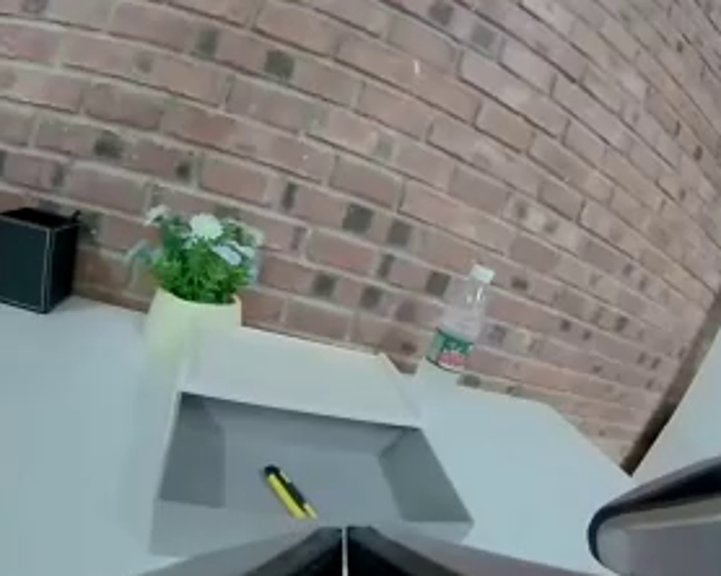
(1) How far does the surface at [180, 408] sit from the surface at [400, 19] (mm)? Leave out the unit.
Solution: 601
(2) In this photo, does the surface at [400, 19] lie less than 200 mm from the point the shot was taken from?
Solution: no
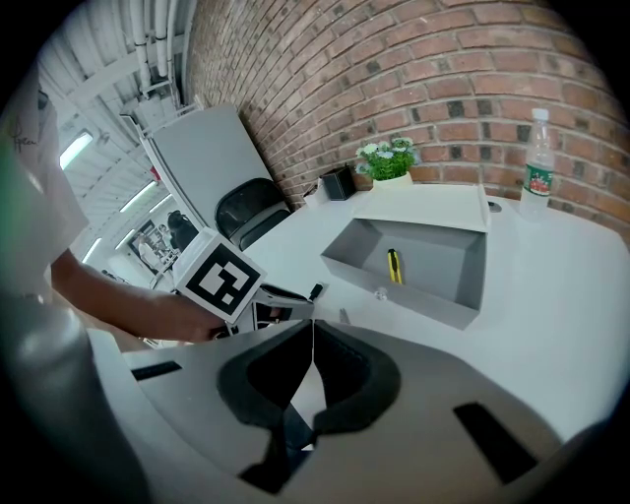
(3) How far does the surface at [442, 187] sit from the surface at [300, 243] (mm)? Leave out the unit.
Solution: 389
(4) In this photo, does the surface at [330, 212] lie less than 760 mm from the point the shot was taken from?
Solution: yes
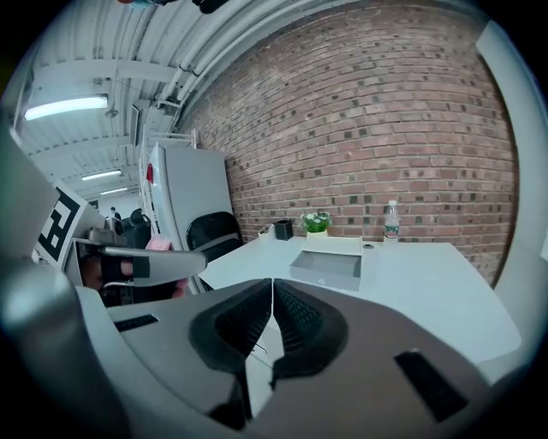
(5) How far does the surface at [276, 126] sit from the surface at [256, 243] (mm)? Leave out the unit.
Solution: 817
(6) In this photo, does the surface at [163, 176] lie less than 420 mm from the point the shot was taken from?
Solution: no
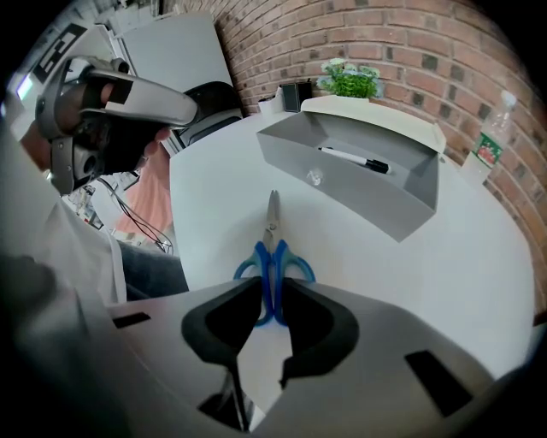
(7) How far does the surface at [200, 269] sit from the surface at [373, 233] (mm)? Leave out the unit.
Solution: 197
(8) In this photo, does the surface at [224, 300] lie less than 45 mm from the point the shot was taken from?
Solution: no
